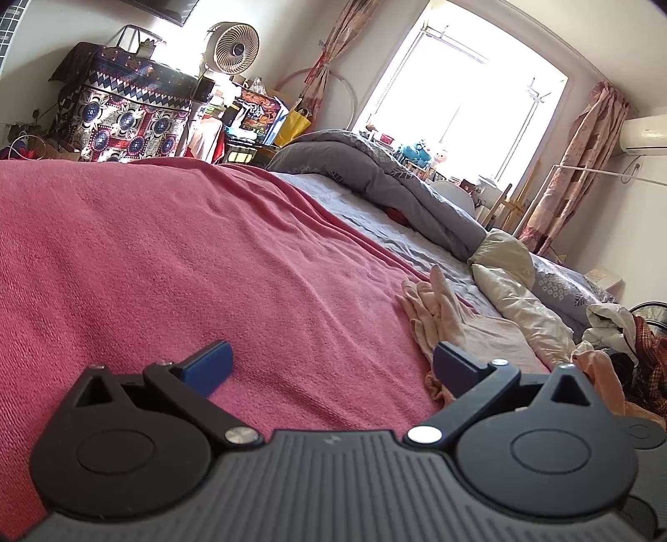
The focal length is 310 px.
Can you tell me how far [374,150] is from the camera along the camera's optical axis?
102.7 cm

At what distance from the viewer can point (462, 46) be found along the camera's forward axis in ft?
7.708

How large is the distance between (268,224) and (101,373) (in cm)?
29.0

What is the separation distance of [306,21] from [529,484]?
280.9 cm

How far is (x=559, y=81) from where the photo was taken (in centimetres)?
188.1

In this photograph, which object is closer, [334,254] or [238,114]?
[334,254]

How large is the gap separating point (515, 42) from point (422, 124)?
1319 millimetres

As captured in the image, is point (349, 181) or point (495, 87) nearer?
point (349, 181)

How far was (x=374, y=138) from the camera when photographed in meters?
2.775

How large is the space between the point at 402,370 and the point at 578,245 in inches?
108.88

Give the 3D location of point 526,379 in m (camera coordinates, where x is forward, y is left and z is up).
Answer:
(0.082, -0.061, -0.035)

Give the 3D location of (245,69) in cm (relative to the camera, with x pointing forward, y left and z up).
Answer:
(116.5, 40.9, 92.0)

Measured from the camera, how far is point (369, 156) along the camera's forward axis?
1011mm

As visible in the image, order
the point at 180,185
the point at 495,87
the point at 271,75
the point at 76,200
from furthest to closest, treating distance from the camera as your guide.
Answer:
the point at 495,87 > the point at 271,75 > the point at 180,185 > the point at 76,200

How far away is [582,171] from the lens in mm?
1794

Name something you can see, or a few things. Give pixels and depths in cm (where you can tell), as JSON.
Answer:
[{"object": "grey sheet", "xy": [354, 213]}, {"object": "patterned cabinet cover", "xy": [124, 121], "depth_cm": 90.3}, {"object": "fan", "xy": [235, 48], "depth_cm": 102.2}, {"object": "cream pillow", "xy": [513, 284], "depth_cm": 79.5}, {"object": "grey duvet", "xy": [396, 184], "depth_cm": 100.7}, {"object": "blanket", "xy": [187, 271], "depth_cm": 17.5}]

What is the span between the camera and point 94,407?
0.055 m

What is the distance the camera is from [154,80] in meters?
0.910
